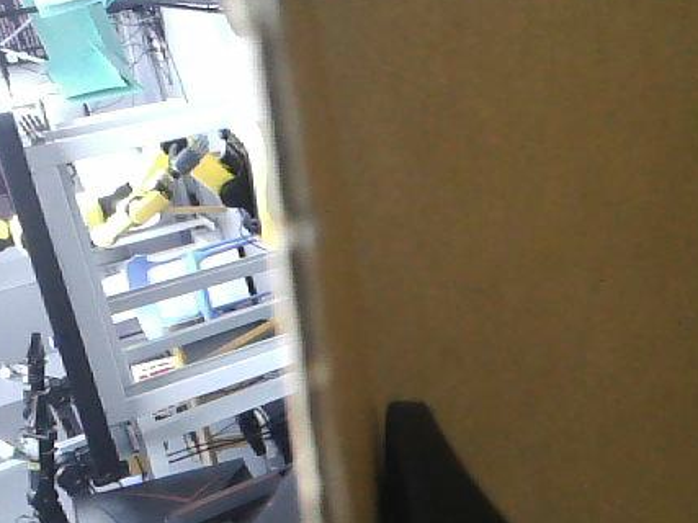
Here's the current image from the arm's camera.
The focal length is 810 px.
Q: Which is further off, point (95, 512) or point (344, 440)?
A: point (95, 512)
Q: Give me the range from the camera to point (246, 514). I need it in metres.
A: ~1.50 m
Q: What's the distance from my viewpoint to point (48, 206)? I need it in metres.
A: ~1.73 m
